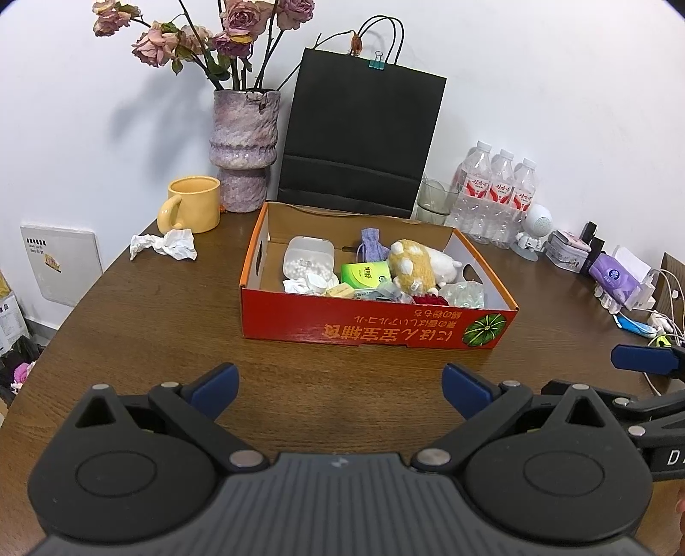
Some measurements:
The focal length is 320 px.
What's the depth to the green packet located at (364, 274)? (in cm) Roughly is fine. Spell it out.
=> forty-three centimetres
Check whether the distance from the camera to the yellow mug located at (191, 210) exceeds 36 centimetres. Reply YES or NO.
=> YES
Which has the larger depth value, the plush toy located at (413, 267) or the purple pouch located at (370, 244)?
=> the purple pouch
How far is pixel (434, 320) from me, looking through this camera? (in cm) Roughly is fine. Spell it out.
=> thirty-five centimetres
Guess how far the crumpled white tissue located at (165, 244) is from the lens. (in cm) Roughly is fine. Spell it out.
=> forty-four centimetres
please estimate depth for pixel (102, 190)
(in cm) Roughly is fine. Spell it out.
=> sixty-six centimetres
